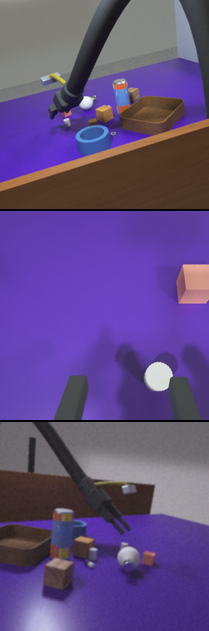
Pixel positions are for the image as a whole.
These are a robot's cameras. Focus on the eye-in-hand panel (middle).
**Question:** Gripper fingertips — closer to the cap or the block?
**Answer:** The cap.

